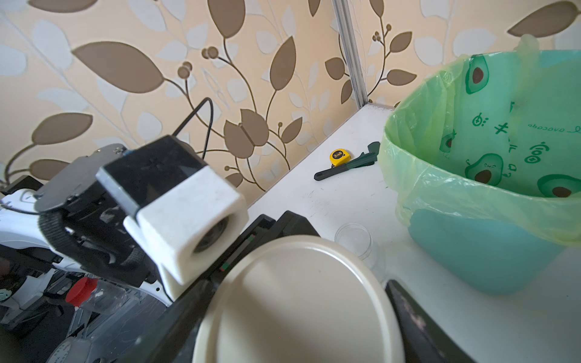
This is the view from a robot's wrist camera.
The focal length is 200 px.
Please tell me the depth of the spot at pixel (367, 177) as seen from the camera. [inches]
~22.7 inches
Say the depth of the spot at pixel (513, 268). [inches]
~10.1 inches
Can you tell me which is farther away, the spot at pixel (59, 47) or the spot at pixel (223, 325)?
The spot at pixel (59, 47)
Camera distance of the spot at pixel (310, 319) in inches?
~3.2 inches
